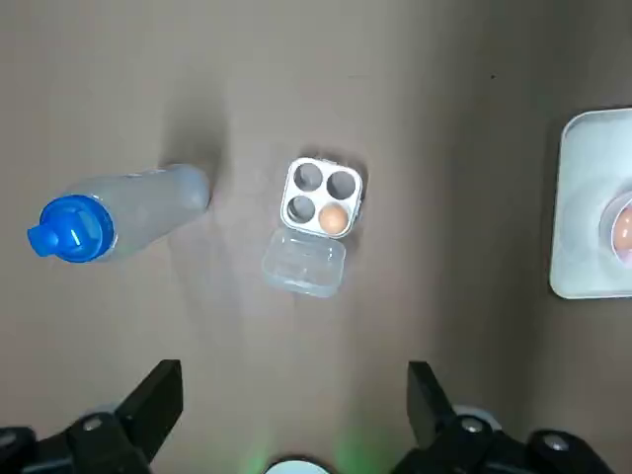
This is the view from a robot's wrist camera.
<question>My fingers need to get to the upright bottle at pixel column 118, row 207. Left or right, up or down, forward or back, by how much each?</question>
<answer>0.189 m left / 0.056 m up / 0.221 m forward</answer>
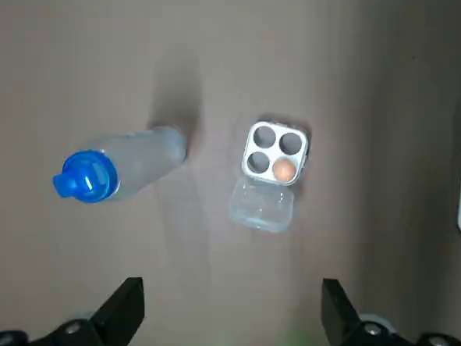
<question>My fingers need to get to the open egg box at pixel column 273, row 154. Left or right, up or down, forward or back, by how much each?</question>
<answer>0.041 m right / 0.056 m up / 0.390 m forward</answer>
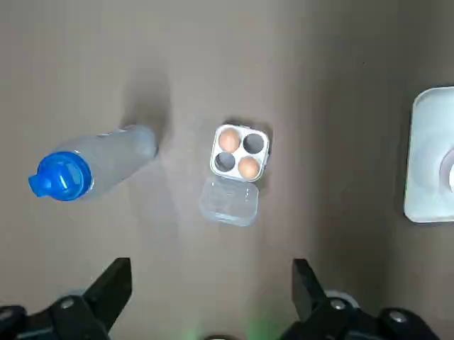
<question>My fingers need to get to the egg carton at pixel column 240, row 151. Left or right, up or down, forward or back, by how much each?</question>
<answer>0.026 m right / 0.045 m up / 0.381 m forward</answer>
